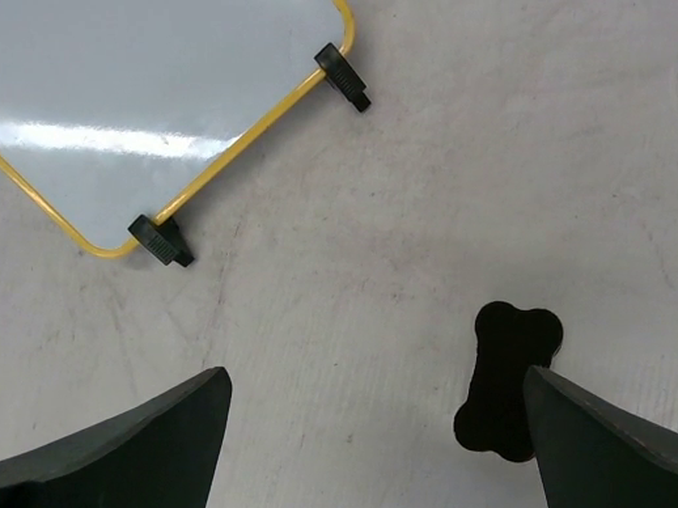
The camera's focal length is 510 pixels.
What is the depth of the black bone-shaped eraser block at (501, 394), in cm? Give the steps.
True span ≈ 7.0 cm
Edge pixels: (488, 450), (523, 310)
Span in pixels = √((523 − 488)² + (450 − 310)²) = 144 px
Depth = focal length × true span / span in pixels = 510 × 7.0 / 144 = 24.8 cm
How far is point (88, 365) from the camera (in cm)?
33.9
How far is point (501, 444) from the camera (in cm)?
24.1
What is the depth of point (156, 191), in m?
0.31
